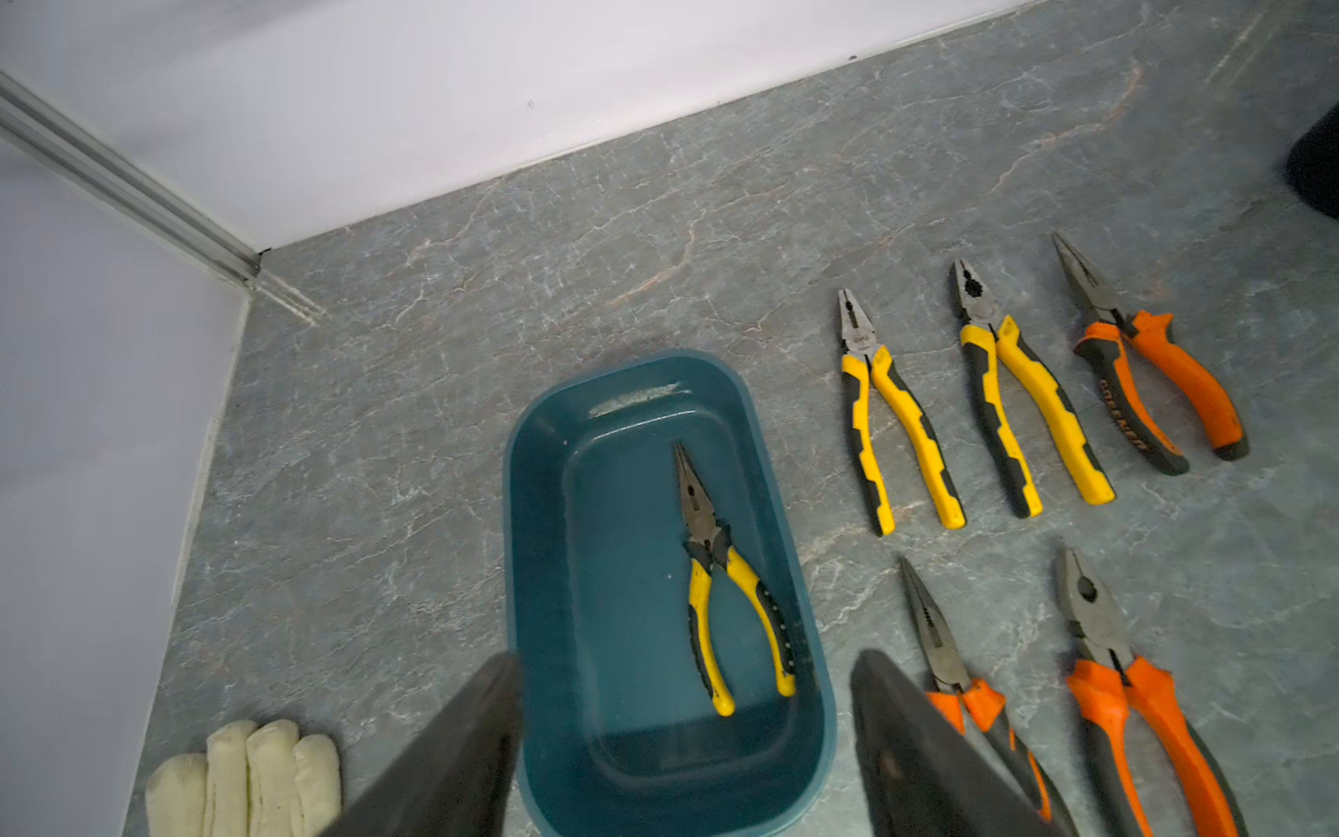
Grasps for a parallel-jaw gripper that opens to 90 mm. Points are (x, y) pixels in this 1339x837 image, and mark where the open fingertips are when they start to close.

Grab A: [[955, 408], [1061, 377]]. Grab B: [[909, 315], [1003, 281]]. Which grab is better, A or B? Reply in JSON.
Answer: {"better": "A", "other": "off_balance"}

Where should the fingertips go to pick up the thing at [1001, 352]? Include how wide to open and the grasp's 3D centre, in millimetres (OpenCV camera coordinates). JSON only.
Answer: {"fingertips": [[951, 386], [1052, 364]], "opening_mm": 67, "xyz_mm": [225, -24, 325]}

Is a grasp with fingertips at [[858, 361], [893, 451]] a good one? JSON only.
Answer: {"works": false, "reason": "finger_hits_object"}

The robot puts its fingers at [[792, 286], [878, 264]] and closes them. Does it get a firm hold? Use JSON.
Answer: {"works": false, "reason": "misses"}

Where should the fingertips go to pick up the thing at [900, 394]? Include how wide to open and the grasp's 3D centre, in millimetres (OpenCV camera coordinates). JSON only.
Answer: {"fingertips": [[827, 414], [924, 394]], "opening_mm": 67, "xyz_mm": [142, -5, 335]}

